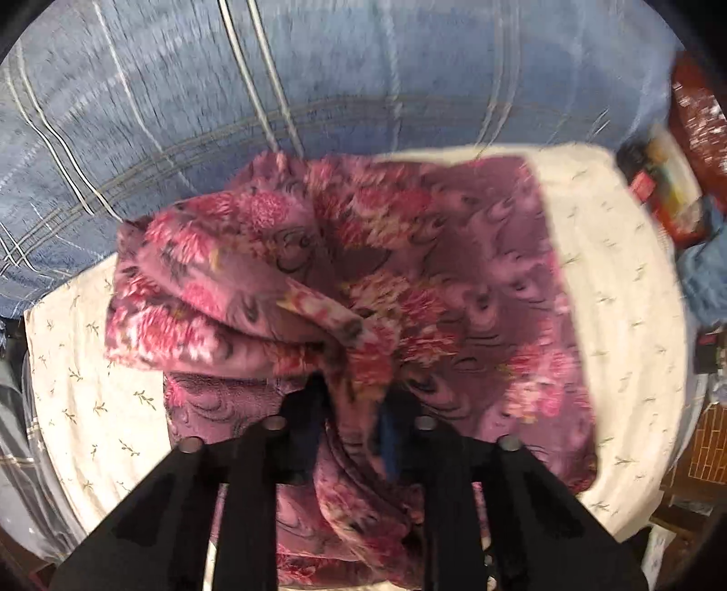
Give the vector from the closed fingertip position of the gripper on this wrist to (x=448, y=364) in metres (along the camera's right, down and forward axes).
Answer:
(0.056, 0.003, 0.025)

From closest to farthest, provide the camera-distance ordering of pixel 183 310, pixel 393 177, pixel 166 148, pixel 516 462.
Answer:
pixel 516 462
pixel 183 310
pixel 166 148
pixel 393 177

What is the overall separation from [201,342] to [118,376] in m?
0.167

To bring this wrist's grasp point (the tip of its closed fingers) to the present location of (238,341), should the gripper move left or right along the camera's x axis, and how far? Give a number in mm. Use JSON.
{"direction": "left", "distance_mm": 42}

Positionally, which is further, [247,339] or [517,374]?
[517,374]

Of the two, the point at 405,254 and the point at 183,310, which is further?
the point at 405,254

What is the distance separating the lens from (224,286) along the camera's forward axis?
0.091 meters

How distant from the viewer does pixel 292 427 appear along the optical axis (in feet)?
0.256

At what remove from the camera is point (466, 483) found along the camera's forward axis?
0.054m

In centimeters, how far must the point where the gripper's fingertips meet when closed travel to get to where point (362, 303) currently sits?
4.8

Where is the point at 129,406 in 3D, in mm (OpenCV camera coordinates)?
(-181, 86, 159)

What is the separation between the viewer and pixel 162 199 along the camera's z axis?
0.163 m

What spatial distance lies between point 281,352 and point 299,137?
136 mm

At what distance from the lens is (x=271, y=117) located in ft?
0.453

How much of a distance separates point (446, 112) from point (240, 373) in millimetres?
197

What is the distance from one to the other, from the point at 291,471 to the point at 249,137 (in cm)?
17.6

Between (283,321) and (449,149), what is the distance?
17.8 cm

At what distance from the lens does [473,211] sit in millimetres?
177

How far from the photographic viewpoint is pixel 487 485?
0.061 metres

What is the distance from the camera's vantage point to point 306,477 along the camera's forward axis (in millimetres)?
66

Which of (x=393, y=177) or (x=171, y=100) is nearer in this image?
(x=171, y=100)

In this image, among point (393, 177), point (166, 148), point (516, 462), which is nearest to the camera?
point (516, 462)

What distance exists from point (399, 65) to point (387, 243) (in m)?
0.116

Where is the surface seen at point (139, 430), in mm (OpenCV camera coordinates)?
(-170, 104, 154)

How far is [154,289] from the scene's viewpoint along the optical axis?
9.7cm

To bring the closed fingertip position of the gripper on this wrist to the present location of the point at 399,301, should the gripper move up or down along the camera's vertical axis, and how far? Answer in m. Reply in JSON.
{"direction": "up", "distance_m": 0.034}

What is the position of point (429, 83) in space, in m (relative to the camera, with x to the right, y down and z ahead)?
(0.047, -0.135, 0.133)
